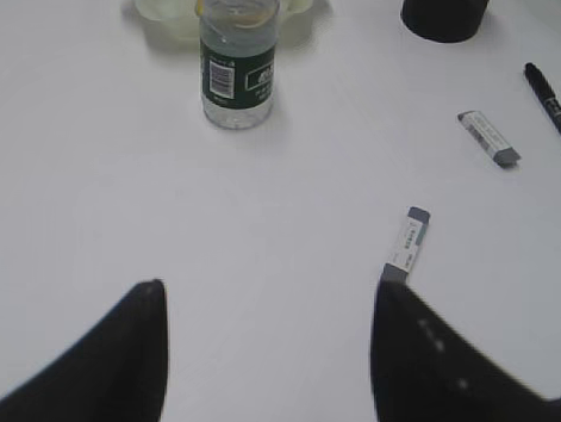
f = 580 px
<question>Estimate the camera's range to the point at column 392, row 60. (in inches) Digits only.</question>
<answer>21.6</answer>
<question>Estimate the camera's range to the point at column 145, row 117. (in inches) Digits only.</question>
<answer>19.1</answer>
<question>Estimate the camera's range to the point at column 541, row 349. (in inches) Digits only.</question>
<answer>15.2</answer>
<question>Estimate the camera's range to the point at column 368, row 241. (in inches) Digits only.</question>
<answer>16.8</answer>
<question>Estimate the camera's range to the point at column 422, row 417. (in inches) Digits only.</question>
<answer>3.6</answer>
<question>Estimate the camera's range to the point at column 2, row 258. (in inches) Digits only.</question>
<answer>15.6</answer>
